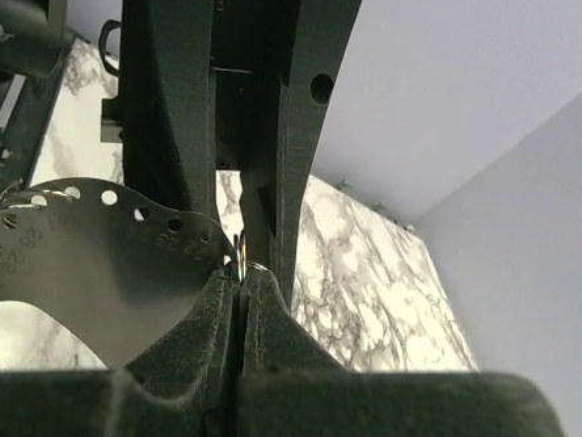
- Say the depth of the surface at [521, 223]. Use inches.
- The distance from the camera to the surface at [521, 223] is 34.5 inches.
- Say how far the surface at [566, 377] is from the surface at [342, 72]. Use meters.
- The real-world distance between the surface at [566, 377] and the surface at [342, 72] is approximately 0.542 meters.
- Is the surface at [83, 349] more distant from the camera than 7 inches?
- yes
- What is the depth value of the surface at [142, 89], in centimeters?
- The surface at [142, 89] sits 15.8 centimeters from the camera.
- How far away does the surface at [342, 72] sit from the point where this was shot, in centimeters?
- The camera sees the surface at [342, 72] at a depth of 78.5 centimeters.
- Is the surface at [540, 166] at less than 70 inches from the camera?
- yes
